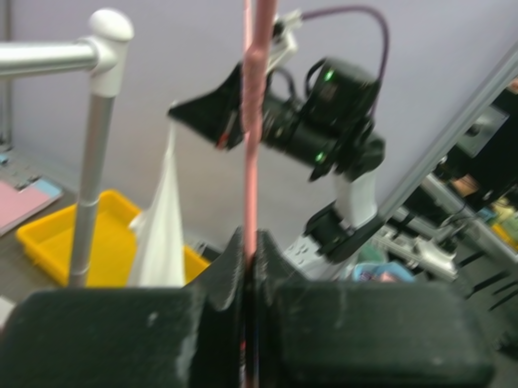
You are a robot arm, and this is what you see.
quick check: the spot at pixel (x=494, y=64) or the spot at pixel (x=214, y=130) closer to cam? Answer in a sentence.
The nearer one is the spot at pixel (x=214, y=130).

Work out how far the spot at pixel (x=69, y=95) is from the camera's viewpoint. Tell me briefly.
About 82.3 centimeters.

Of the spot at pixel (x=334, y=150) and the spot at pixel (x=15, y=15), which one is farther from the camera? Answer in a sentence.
The spot at pixel (x=15, y=15) is the farther one.

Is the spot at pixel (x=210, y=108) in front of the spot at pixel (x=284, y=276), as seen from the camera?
No.

